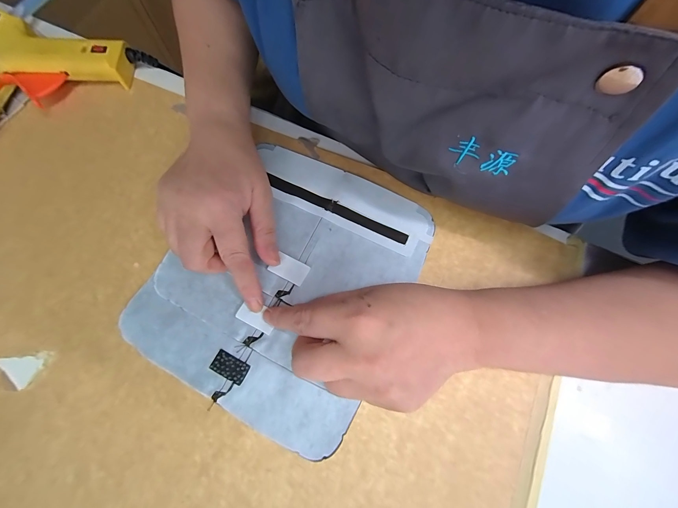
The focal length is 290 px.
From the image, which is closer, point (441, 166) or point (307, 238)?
point (441, 166)

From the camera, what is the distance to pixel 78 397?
0.717 ft

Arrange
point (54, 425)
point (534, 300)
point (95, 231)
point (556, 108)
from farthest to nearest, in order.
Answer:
point (95, 231) → point (54, 425) → point (534, 300) → point (556, 108)

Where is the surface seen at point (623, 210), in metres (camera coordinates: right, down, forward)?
(0.180, -0.028, 0.183)

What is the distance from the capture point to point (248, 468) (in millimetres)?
202

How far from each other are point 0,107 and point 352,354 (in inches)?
16.74

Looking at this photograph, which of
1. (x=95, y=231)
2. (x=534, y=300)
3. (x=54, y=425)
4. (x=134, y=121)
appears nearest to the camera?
(x=534, y=300)

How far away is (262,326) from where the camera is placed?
228mm

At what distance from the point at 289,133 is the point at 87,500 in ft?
1.086

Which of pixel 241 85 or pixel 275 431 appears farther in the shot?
pixel 241 85

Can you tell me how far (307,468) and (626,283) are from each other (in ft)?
0.817

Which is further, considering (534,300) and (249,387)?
(249,387)

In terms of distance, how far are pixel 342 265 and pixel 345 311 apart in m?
0.067

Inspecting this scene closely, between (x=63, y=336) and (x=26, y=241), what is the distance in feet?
0.326

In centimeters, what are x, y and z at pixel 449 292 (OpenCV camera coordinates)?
(7.5, 2.6, 19.6)

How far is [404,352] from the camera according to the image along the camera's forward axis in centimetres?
17.2

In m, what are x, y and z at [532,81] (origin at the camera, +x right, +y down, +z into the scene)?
(0.090, -0.080, 0.134)

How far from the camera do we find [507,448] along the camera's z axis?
203mm

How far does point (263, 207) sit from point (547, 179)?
0.646 ft

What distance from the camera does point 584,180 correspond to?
0.168m

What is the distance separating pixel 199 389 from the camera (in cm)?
21.9

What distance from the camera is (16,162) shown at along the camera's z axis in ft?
0.941

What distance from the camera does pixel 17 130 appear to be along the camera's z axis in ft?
0.971
